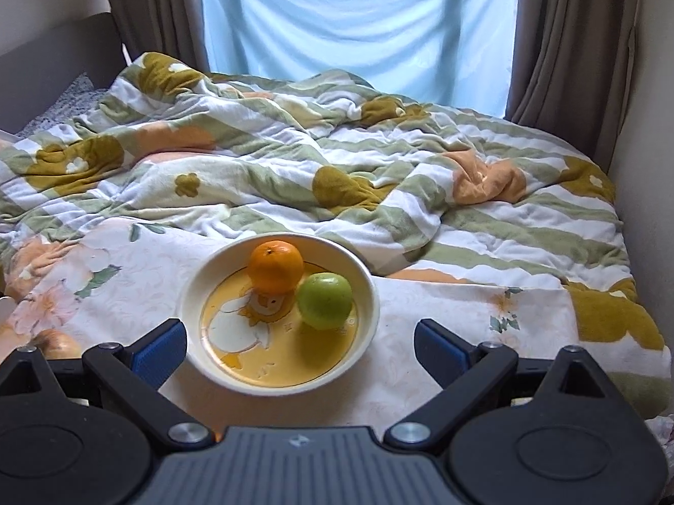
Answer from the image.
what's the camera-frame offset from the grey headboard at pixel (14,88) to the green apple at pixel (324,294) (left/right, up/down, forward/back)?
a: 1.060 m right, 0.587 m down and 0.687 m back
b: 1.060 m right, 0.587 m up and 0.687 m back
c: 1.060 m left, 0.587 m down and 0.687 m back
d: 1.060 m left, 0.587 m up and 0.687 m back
a
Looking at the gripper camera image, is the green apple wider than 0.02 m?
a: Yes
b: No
a
